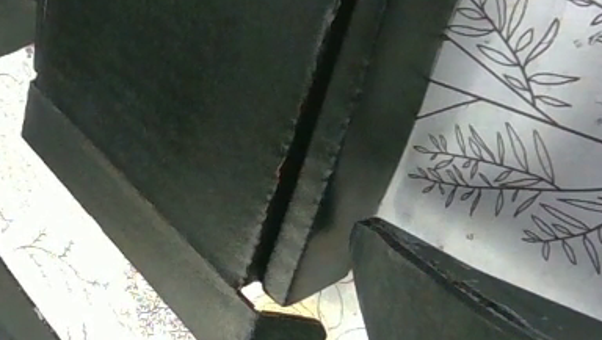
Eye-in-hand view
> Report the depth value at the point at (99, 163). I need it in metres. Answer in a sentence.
The camera is 0.201 meters from the point at (99, 163).
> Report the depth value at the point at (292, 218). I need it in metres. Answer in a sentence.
The camera is 0.153 meters from the point at (292, 218).
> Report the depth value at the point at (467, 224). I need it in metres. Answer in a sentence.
The camera is 0.154 meters from the point at (467, 224).
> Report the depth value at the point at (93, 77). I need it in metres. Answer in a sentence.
The camera is 0.195 meters from the point at (93, 77).
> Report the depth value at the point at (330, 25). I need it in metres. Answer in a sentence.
The camera is 0.133 meters from the point at (330, 25).
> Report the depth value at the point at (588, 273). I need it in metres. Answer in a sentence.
The camera is 0.139 meters from the point at (588, 273).
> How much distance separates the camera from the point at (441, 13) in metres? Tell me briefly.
About 0.140 meters.
